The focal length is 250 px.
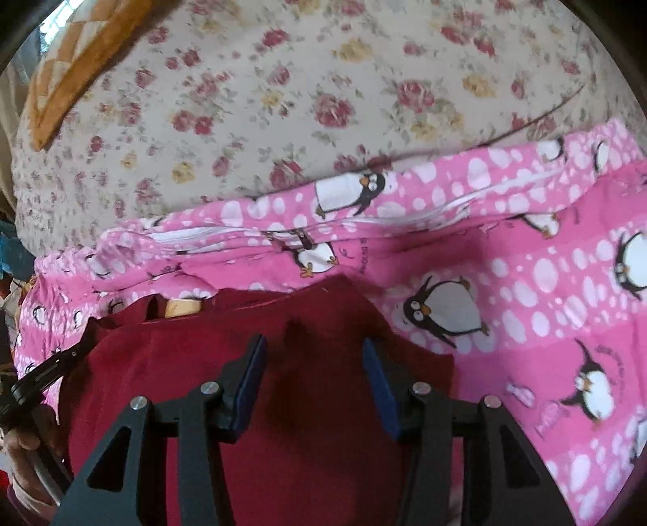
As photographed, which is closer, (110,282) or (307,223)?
(307,223)

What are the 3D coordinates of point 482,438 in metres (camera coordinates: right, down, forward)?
(0.053, 0.050, 0.051)

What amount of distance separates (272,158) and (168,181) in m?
0.110

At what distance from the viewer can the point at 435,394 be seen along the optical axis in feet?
0.228

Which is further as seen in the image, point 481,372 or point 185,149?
point 185,149

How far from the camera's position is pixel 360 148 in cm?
15.2

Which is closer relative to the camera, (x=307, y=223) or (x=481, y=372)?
(x=481, y=372)

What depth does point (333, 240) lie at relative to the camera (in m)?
0.182

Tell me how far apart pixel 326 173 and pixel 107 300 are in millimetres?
346

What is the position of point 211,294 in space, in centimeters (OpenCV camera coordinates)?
(-8.9, 1.6, 20.5)

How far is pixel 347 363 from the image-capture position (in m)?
0.116

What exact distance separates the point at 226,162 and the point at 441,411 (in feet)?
0.685

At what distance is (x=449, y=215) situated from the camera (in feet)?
0.482

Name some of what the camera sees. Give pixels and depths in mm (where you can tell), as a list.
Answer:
- pink penguin cloth (546, 283)
- tan label (181, 307): 196 mm

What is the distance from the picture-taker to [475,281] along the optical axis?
5.46 inches

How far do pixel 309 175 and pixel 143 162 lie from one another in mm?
186

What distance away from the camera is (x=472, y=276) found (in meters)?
0.141

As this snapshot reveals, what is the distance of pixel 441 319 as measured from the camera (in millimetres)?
136
